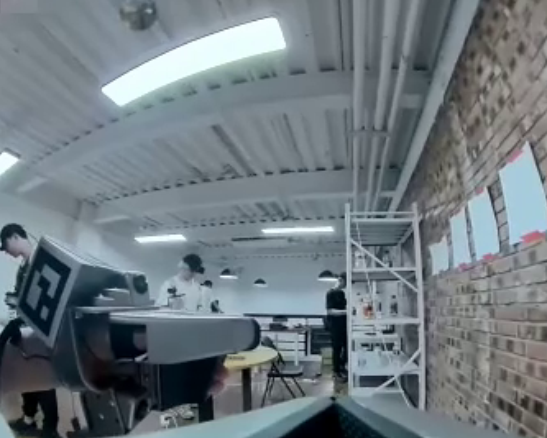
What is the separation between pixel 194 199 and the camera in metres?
3.86

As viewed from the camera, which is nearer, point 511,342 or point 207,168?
point 511,342

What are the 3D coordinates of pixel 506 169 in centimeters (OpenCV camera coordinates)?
(80.9, -22.4, 65.3)

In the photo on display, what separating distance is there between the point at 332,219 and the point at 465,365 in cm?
336.4

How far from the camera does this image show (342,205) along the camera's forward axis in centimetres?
383.8

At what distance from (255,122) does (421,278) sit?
2206mm

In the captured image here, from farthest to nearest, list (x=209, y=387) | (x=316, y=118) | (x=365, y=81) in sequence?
(x=316, y=118) > (x=365, y=81) > (x=209, y=387)

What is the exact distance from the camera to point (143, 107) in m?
2.43

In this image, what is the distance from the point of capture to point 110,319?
0.15 metres

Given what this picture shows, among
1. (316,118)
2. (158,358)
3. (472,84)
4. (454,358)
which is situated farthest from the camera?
(316,118)

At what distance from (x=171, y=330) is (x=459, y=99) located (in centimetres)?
150.2

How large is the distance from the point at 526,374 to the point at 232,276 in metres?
4.49

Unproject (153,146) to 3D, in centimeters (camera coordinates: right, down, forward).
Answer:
(-149.0, -91.2, 310.3)

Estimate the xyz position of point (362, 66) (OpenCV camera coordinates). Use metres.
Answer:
(0.495, -0.971, 1.405)

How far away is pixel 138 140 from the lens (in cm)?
243.2

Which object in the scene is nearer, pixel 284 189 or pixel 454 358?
pixel 454 358

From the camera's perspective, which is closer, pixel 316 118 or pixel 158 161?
pixel 316 118

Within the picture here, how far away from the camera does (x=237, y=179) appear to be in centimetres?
371.5

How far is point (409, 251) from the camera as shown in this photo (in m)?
2.10

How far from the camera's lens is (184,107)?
2.23m

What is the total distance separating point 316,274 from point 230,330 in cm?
419.5

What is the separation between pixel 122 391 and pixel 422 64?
229.6 cm

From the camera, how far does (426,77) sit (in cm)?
160.0
